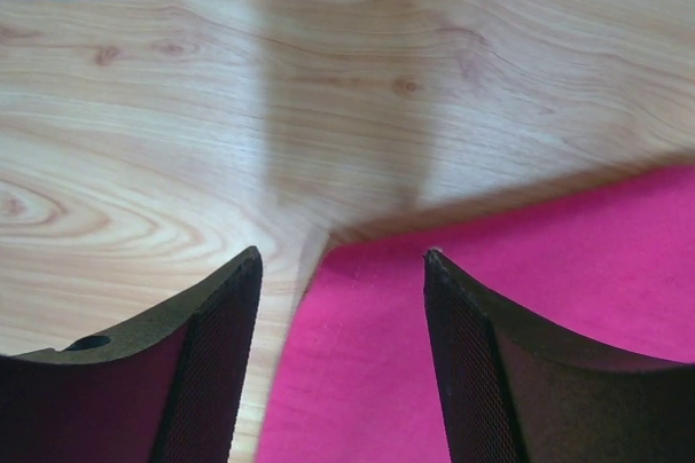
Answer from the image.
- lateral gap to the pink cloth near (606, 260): Right by 102 mm
